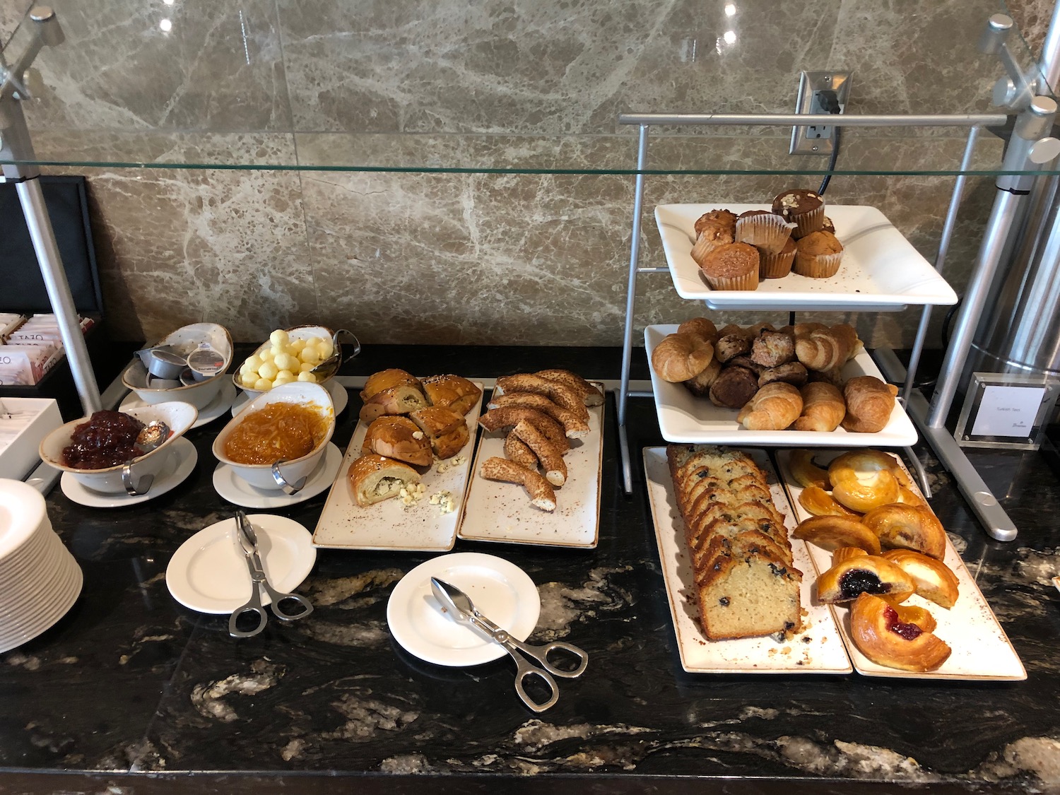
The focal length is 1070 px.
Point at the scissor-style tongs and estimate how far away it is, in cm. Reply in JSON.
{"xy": [511, 644], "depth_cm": 107.9}
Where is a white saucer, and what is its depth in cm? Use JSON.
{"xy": [483, 591], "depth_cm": 115.3}
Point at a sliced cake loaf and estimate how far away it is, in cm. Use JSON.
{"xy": [735, 544], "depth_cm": 113.4}
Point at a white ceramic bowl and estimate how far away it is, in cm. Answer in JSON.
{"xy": [139, 464], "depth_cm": 124.8}
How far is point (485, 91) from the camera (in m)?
1.210
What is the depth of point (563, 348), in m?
1.587
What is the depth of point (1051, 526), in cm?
125.0
